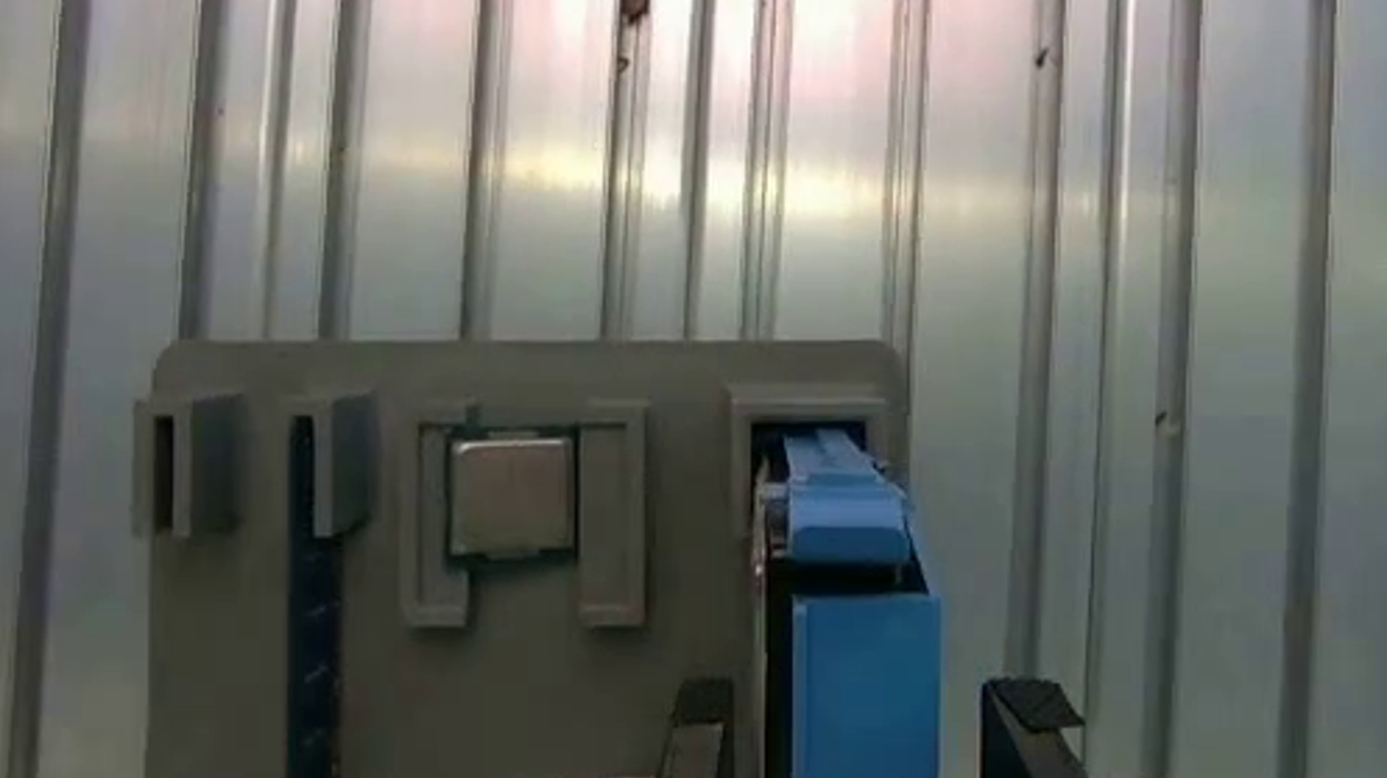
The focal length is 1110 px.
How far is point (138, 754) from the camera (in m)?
0.31
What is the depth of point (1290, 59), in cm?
32.1
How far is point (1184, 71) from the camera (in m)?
0.32
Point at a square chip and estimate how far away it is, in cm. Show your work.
Location: (509, 497)
Edges: (512, 433), (512, 559)
Apparent size = 559 - 433 = 126 px
Physical size ≈ 3.3 cm
Distance = focal length · physical size / apparent size = 1110 · 3.3 / 126 = 29.1 cm
